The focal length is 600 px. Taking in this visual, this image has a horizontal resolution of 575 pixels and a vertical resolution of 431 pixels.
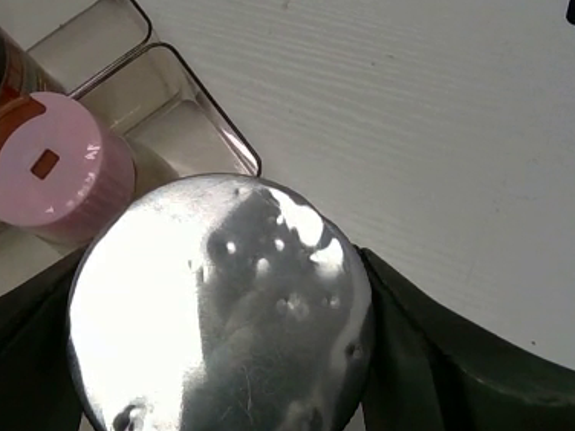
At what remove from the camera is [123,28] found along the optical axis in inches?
12.61

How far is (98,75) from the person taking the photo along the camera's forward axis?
0.249 metres

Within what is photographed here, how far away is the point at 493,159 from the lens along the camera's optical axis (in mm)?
298

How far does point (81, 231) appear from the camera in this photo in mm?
202

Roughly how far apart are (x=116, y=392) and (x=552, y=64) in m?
0.280

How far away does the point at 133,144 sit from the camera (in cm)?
28.9

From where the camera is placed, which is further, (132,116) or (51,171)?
(132,116)

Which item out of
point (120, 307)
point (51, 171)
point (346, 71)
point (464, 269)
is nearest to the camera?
point (120, 307)

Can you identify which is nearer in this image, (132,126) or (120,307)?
(120,307)

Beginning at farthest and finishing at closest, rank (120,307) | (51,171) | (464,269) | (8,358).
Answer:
1. (464,269)
2. (51,171)
3. (120,307)
4. (8,358)

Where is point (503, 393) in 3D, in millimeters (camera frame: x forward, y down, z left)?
(66, 19, -23)

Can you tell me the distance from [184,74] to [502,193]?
16.2 centimetres

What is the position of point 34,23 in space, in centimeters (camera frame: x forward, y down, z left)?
(32.1, -10.7, 14.1)

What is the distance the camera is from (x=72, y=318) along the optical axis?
10.9 cm

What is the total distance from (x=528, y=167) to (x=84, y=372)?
24.9 centimetres

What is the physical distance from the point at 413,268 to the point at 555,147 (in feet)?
0.303

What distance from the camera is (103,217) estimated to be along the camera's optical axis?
20.3cm

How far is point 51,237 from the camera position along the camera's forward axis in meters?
0.200

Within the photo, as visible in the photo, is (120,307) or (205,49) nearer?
(120,307)

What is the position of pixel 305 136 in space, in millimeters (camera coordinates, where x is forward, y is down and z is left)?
(304, -40, -9)

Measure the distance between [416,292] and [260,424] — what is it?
0.122 ft

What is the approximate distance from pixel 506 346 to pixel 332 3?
26.3 centimetres

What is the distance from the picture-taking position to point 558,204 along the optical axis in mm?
292
